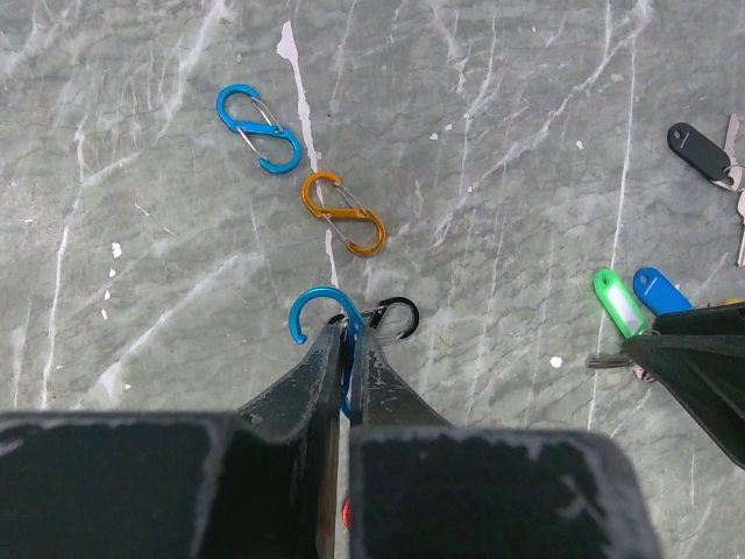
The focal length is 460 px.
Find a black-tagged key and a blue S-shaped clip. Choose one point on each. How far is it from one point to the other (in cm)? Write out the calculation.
Black-tagged key: at (689, 144), depth ≈ 28.9 cm
Blue S-shaped clip: at (241, 127), depth ≈ 22.5 cm
Offset in the image plane ≈ 26.9 cm
Depth offset = 28.9 − 22.5 = 6.4 cm
Distance = √(offset in the image plane² + depth offset²) = √(26.9² + 6.4²) = 27.7 cm
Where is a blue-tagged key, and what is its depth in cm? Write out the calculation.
Position in the image: (655, 291)
Edges: (647, 306), (671, 283)
Size in the image = √((671 − 647)² + (306 − 283)²) = 33 px
Actual size ≈ 2.1 cm
Distance = focal length × actual size / size in the image = 460 × 2.1 / 33 = 29.3 cm
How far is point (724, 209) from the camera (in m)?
0.29
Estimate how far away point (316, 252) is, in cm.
23.5
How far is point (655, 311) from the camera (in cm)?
27.5
